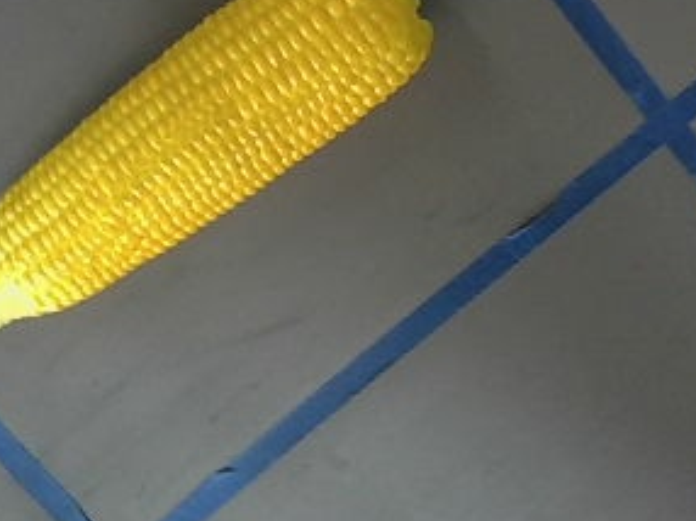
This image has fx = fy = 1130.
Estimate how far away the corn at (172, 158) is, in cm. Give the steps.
True size ≈ 4.7 cm
Endpoints: (122, 91), (216, 218)
Apparent size = √((216 − 122)² + (218 − 91)²) = 158 px
Depth = focal length × true size ÷ apparent size = 1130 × 4.7 ÷ 158 = 33.6 cm
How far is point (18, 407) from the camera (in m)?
0.39
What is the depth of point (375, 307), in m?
0.38
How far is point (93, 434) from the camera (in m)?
0.39
